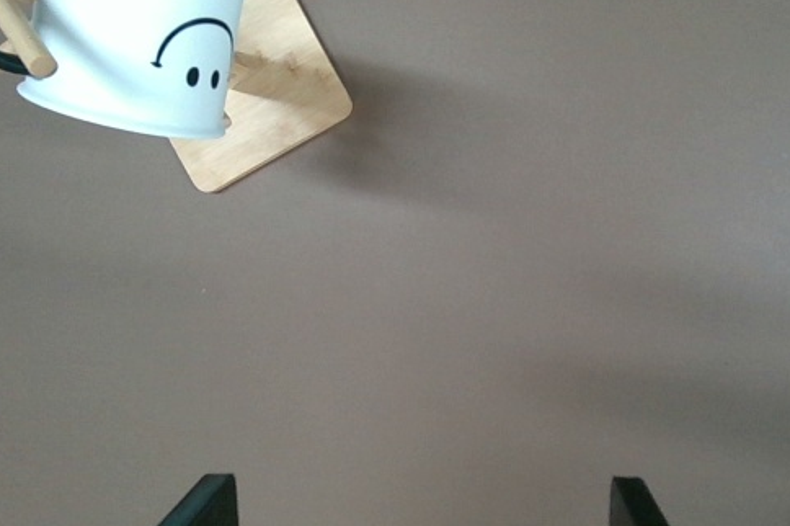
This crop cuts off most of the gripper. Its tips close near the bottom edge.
Query: What left-right shift would put the TCP in line with the cup seen at <134, 20> (metres)?
Result: left by 0.131
Query: Along the direction of approach, how far does the cup seen at <134, 20> lie ahead of the tips (metres)? Number only.
Result: 0.120
Query: In the wrist camera's image, what's the vertical gap between the cup seen at <134, 20> and the gripper's pointing direction (metres)?
Result: up by 0.160
